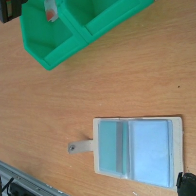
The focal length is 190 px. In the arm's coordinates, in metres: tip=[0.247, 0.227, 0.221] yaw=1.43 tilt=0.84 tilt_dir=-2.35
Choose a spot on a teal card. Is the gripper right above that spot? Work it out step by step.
Teal card: at (111, 146)
Where the gripper would land: (194, 141)
Offset right in the picture ≈ -0.129 m
Offset up in the picture ≈ -0.018 m
Picture right, in the arm's axes = (cos(yaw), sin(yaw)) = (cos(1.43), sin(1.43)) = (0.140, 0.990)
Picture up, in the arm's axes = (-sin(yaw), cos(yaw)) = (-0.990, 0.140)
Move = offset right × picture right + offset up × picture up = -0.129 × (0.140, 0.990) + (-0.018) × (-0.990, 0.140) = (0.000, -0.130) m
New position = tip + move = (0.247, 0.227) + (0.000, -0.130) = (0.247, 0.097) m
Distance to move = √(0.000² + (-0.130)²) = 0.130 m
Lined up (within 0.02 m)? 0.130 ≥ 0.02, so no
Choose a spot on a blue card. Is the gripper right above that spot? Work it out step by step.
Blue card: at (149, 150)
Where the gripper would land: (194, 141)
Offset right in the picture ≈ -0.058 m
Offset up in the picture ≈ -0.017 m
Picture right, in the arm's axes = (cos(yaw), sin(yaw)) = (cos(1.43), sin(1.43)) = (0.140, 0.990)
Picture up, in the arm's axes = (-sin(yaw), cos(yaw)) = (-0.990, 0.140)
Move = offset right × picture right + offset up × picture up = -0.058 × (0.140, 0.990) + (-0.017) × (-0.990, 0.140) = (0.009, -0.060) m
New position = tip + move = (0.247, 0.227) + (0.009, -0.060) = (0.256, 0.167) m
Distance to move = √(0.009² + (-0.060)²) = 0.061 m
Lined up (within 0.02 m)? 0.061 ≥ 0.02, so no
